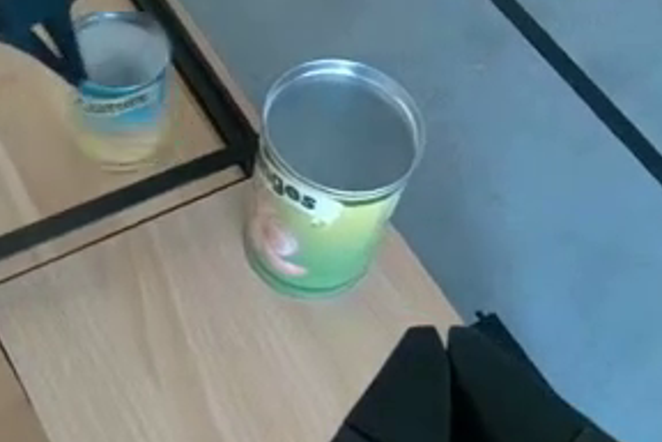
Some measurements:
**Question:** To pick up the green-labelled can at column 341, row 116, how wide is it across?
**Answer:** I'd say 0.060 m.

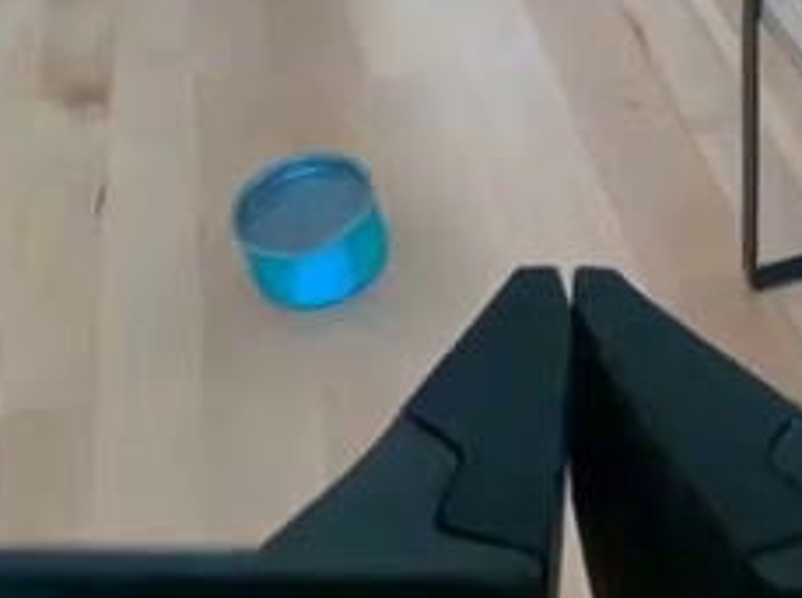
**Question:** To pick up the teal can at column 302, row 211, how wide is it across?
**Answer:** I'd say 0.059 m.

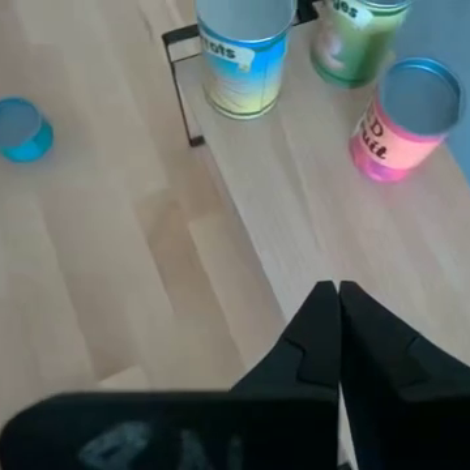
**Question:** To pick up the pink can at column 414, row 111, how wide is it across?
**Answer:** I'd say 0.057 m.

